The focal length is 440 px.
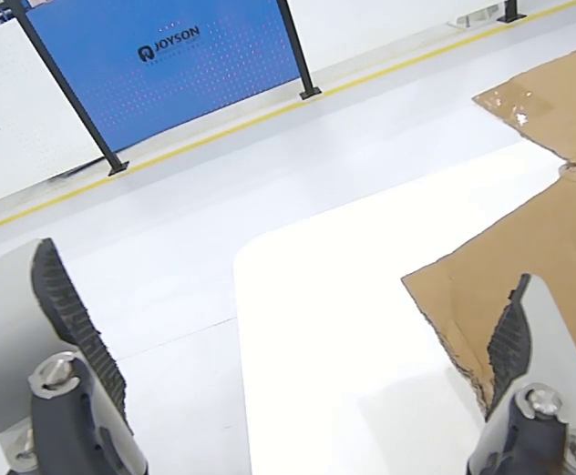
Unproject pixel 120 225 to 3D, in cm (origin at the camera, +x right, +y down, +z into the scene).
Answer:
(-86.7, -6.3, 226.5)

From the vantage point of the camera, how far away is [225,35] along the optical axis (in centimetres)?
261.5

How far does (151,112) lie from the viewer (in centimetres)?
278.9

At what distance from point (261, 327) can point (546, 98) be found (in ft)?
1.044

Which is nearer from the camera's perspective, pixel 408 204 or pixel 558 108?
pixel 558 108

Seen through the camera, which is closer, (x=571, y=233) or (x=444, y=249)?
(x=571, y=233)

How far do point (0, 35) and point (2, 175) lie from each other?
2.800 ft

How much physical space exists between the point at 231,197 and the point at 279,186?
0.247 meters

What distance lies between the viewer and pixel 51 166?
282.9 cm

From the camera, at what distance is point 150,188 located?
2.476 m

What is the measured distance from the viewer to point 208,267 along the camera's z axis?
1764 millimetres

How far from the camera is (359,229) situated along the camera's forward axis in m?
0.522

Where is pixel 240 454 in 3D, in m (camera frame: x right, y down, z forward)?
(-0.128, 0.578, 1.133)

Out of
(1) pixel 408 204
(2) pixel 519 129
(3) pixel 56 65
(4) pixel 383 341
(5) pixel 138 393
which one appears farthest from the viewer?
(3) pixel 56 65

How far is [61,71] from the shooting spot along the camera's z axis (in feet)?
8.438

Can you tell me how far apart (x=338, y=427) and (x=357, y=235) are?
0.779ft

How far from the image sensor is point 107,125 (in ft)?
9.129

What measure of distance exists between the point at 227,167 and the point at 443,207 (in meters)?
1.977

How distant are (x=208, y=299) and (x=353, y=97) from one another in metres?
1.593

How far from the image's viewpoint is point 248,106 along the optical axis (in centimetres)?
302.8

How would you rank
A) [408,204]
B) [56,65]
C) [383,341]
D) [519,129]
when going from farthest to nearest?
[56,65] > [408,204] > [383,341] > [519,129]

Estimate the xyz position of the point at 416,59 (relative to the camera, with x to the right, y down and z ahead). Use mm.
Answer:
(811, -1120, 2757)

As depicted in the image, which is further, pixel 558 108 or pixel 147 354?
pixel 147 354
